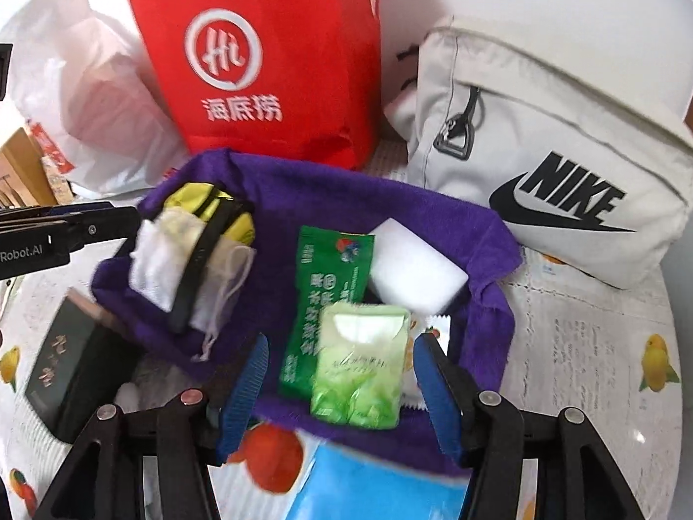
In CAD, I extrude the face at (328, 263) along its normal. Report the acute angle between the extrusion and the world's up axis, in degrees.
16 degrees

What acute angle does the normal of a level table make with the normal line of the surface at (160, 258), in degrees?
24 degrees

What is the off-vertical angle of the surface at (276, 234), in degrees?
89 degrees

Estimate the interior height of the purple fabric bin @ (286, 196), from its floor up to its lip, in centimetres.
3.4 cm

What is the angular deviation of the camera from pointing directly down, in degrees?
35 degrees

